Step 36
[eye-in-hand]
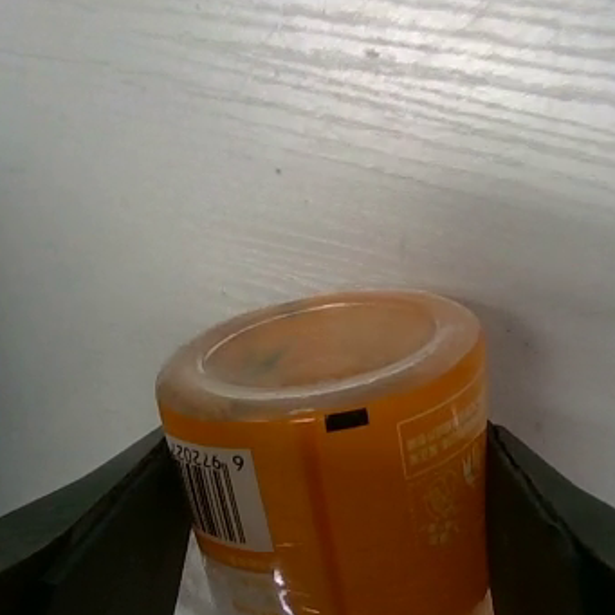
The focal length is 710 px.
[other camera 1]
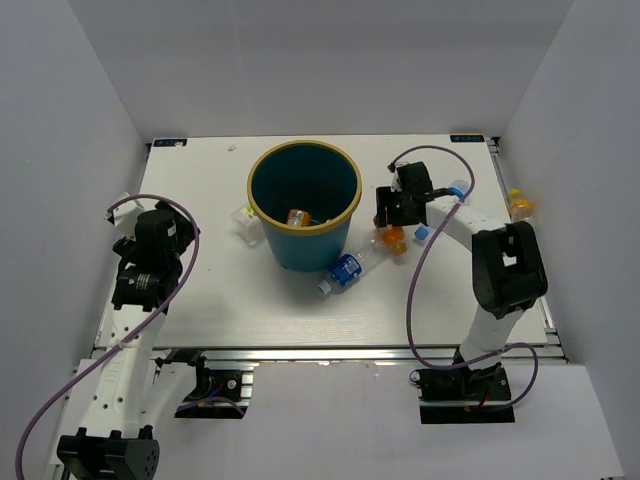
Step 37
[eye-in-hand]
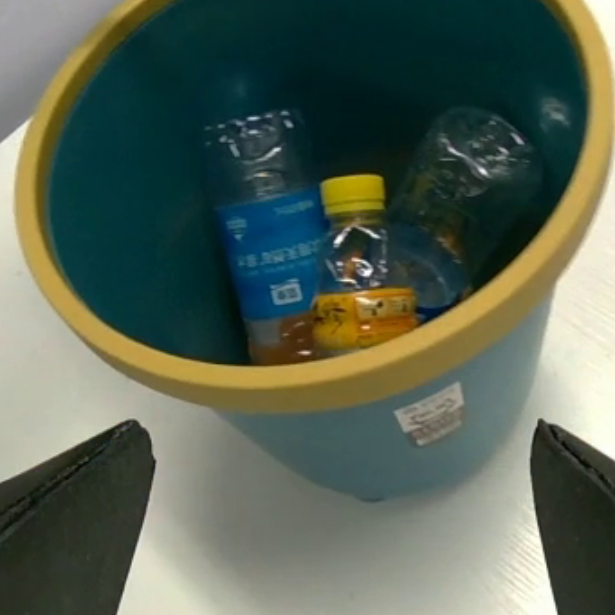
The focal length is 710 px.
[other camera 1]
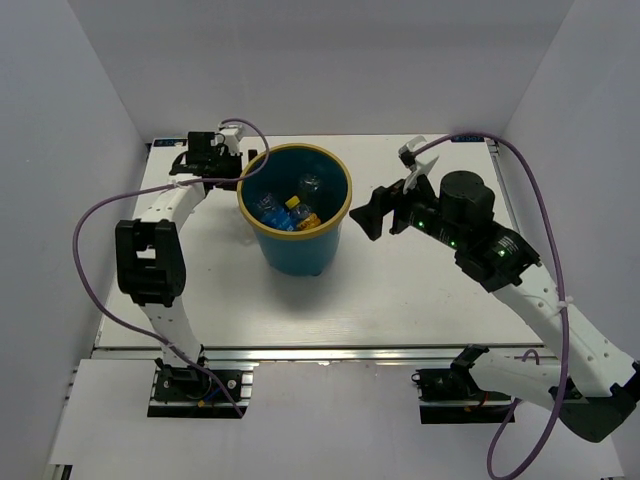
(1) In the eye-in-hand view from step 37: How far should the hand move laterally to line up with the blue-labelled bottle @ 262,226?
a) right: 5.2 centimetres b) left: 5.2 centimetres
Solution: b
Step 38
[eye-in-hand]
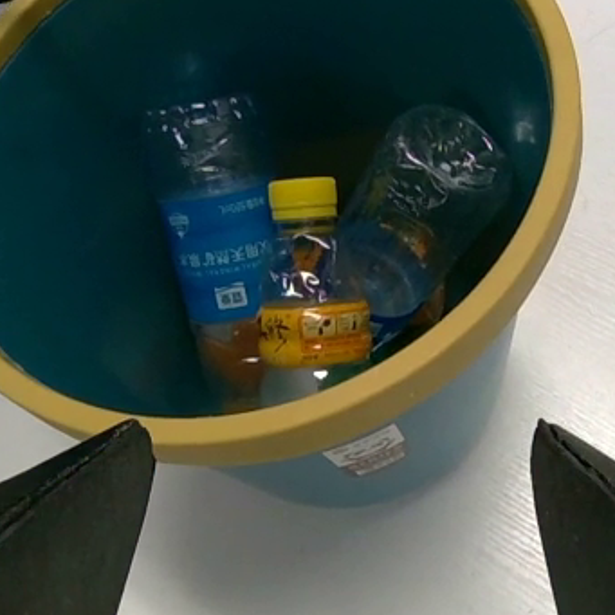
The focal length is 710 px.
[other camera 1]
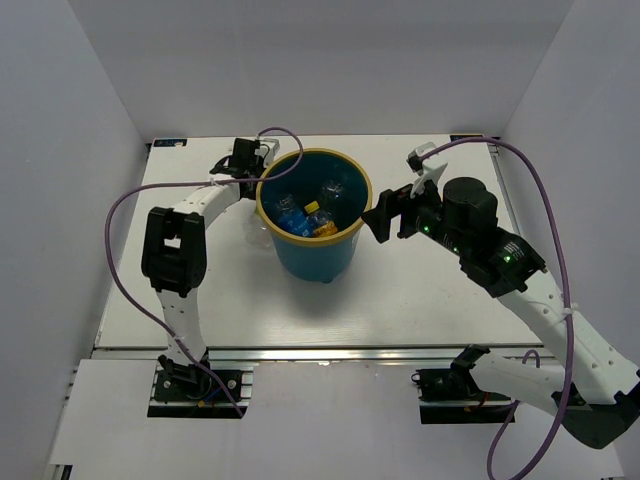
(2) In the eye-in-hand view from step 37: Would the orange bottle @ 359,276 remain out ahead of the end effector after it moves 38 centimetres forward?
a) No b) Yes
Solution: a
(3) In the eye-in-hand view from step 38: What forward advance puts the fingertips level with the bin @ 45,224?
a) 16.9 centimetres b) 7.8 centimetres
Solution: a
